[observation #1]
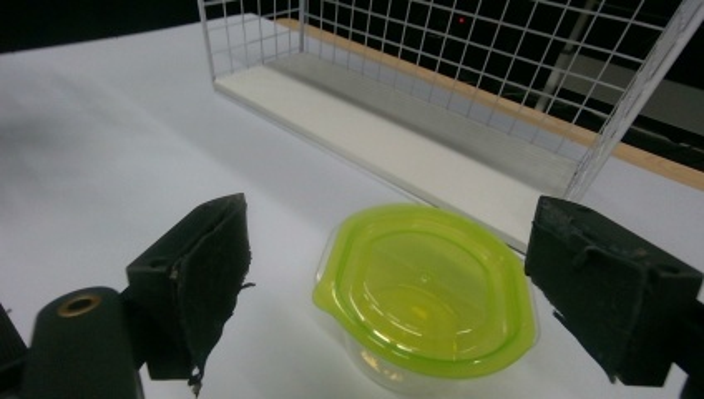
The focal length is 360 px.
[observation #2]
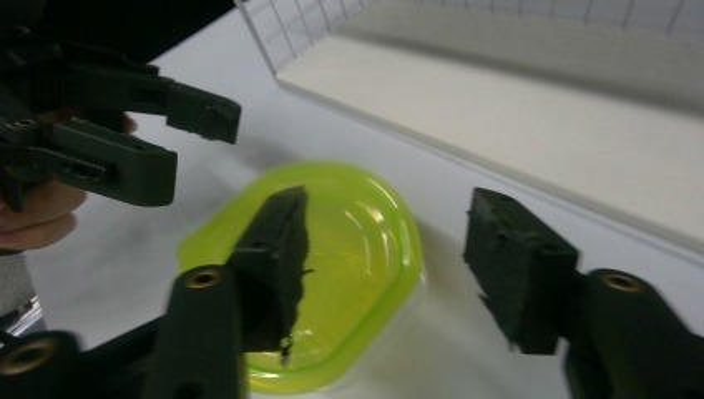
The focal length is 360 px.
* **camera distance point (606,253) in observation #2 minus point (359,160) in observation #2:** -85 millimetres
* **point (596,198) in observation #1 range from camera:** 354 millimetres
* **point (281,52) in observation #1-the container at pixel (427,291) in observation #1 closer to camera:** the container at pixel (427,291) in observation #1
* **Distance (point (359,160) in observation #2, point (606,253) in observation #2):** 160 millimetres
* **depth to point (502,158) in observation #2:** 216 millimetres
